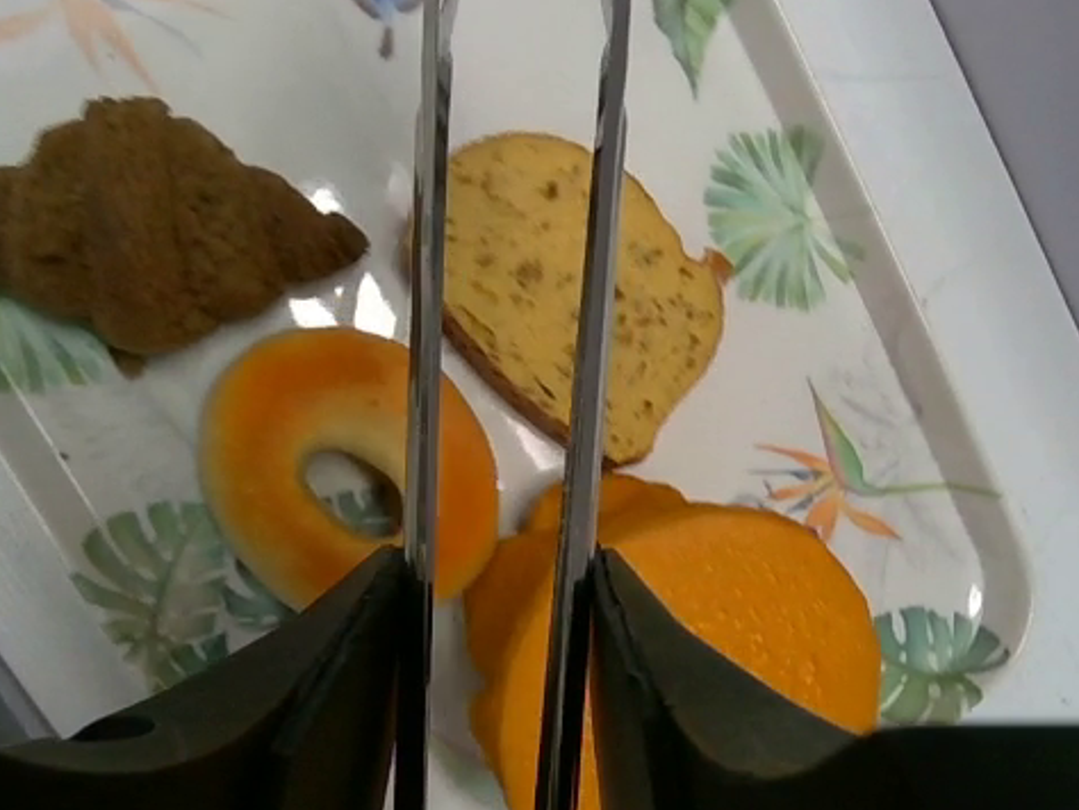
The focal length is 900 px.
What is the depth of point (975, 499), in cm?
36.6
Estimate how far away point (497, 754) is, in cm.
23.8
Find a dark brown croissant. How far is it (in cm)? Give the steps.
Pixel: (126, 224)
Opposite edges: (96, 334), (190, 119)
Size in pixels = sqrt((190 - 96)**2 + (334 - 119)**2) = 235 px
True size ~ 6.6 cm
Depth = focal length * true size / size in pixels = 900 * 6.6 / 235 = 25.3 cm
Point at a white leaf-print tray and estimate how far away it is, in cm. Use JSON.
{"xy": [957, 394], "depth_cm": 35.6}
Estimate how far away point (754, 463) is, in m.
0.341
